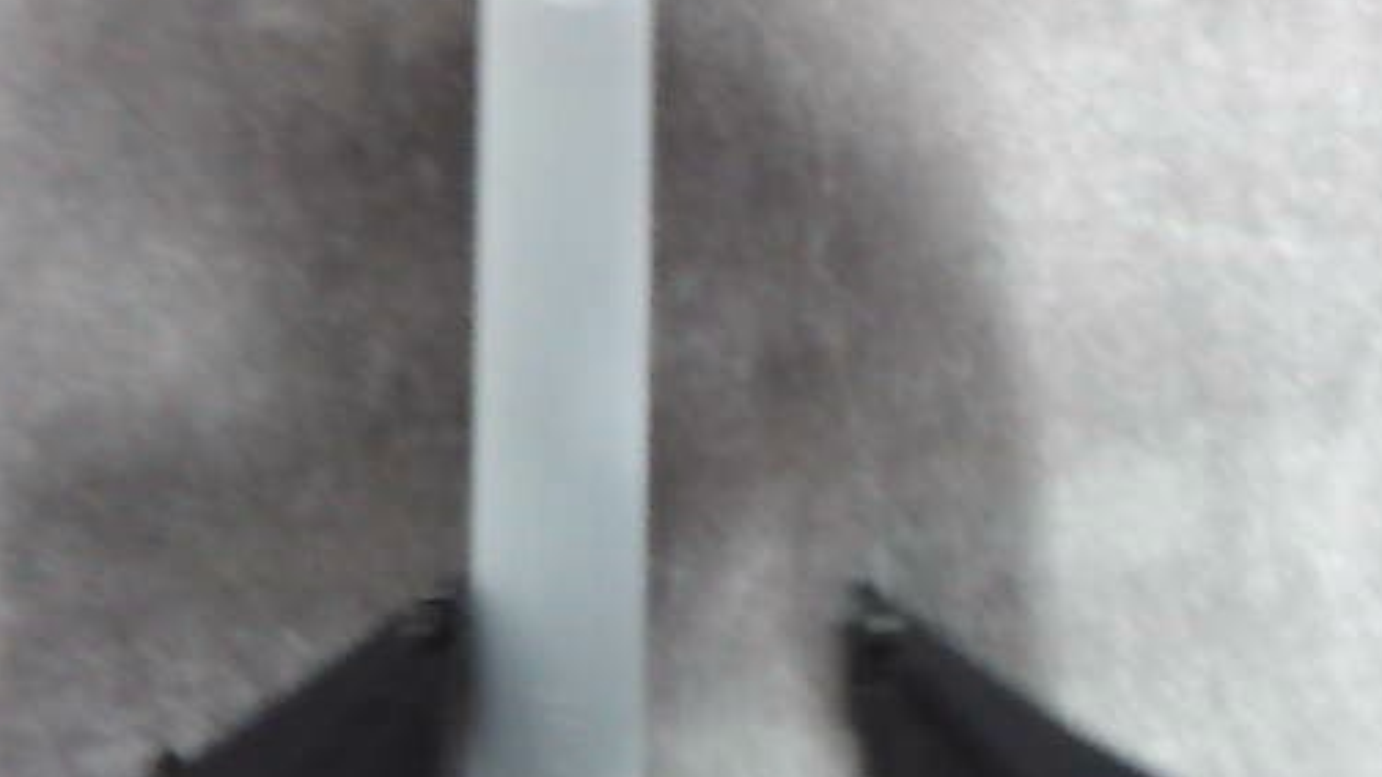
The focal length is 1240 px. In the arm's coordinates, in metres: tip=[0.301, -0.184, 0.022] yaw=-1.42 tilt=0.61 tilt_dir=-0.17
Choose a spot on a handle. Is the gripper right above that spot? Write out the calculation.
Handle: pixel (564, 402)
Going straight down, the gripper lands at: (651, 627)
Error right in the picture ≈ -0.011 m
Error up in the picture ≈ 0.022 m
Picture right, in the arm's axes = (cos(yaw), sin(yaw)) = (cos(-1.42), sin(-1.42)) = (0.150, -0.989)
Picture up, in the arm's axes = (-sin(yaw), cos(yaw)) = (0.989, 0.150)
Move = error right · picture right + error up · picture up = -0.011 · (0.150, -0.989) + 0.022 · (0.989, 0.150) = (0.020, 0.014) m
Target = tip + move = (0.301, -0.184) + (0.020, 0.014) = (0.321, -0.170) m
Distance to move = √(0.020² + 0.014²) = 0.024 m
Lined up (within 0.02 m)? 0.024 ≥ 0.02, so no
